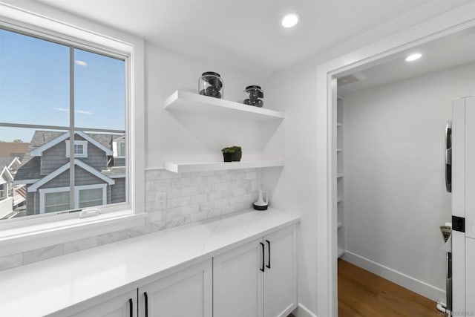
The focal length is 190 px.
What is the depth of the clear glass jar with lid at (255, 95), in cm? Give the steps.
Endpoints: (253, 85), (253, 106)
Actual size ≈ 20.2 cm
Apparent size = 106 - 85 = 21 px
Depth = focal length * actual size / apparent size = 190 * 20.2 / 21 = 182.8 cm
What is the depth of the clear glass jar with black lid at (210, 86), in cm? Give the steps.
Endpoints: (210, 71), (210, 96)
Actual size ≈ 20.3 cm
Apparent size = 96 - 71 = 25 px
Depth = focal length * actual size / apparent size = 190 * 20.3 / 25 = 154.3 cm
